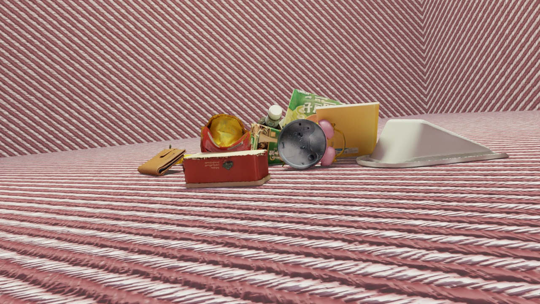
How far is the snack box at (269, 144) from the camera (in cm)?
104.8
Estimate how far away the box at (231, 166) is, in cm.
80.4
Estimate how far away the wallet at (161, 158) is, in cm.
108.4
